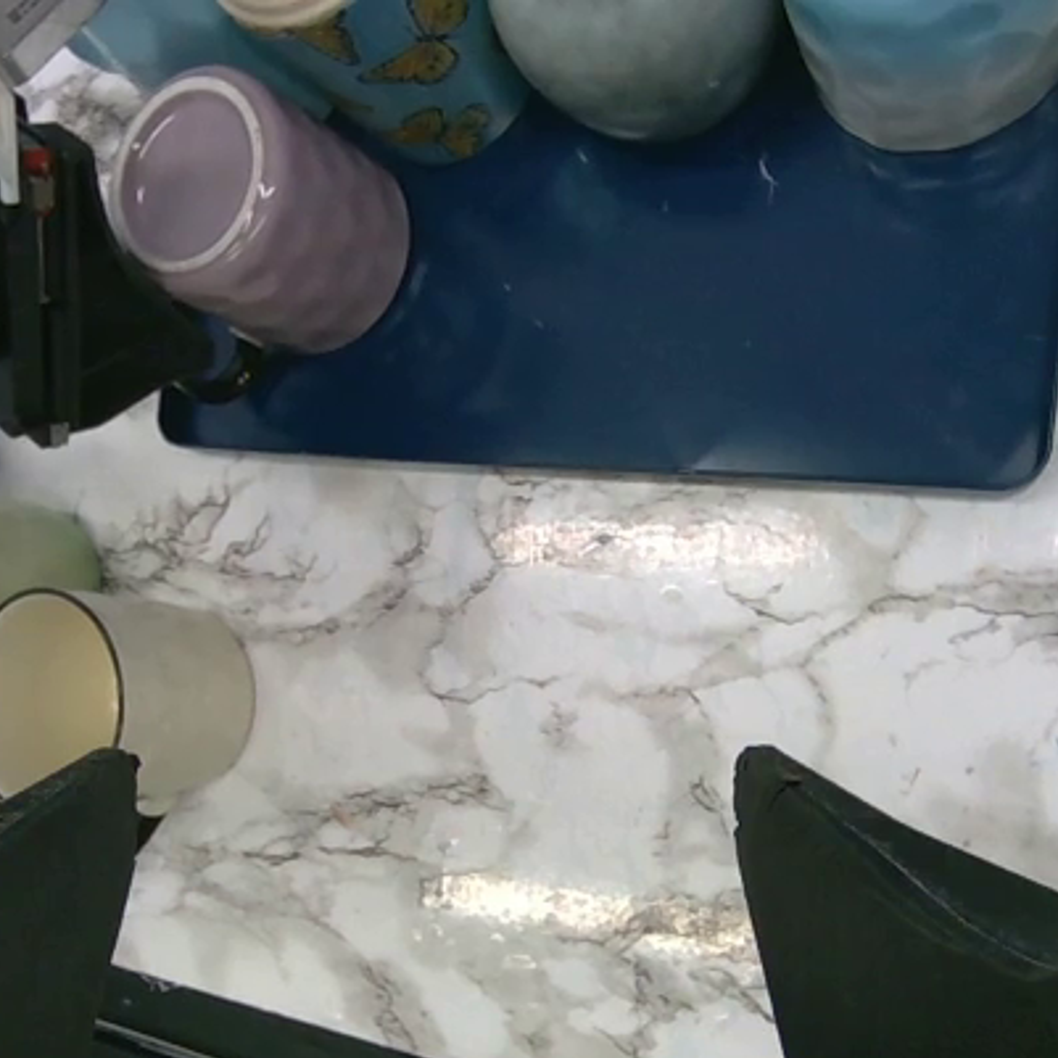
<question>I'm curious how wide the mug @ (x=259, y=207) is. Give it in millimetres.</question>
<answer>Around 79 mm</answer>
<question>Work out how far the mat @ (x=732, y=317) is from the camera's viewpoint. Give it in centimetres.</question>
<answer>Around 37.2 cm</answer>
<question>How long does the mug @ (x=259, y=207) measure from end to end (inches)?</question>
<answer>Around 4.6 in</answer>
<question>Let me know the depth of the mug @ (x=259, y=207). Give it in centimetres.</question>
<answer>Around 36.0 cm</answer>
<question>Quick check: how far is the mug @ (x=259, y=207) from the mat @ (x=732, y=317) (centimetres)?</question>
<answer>Around 17.2 cm</answer>
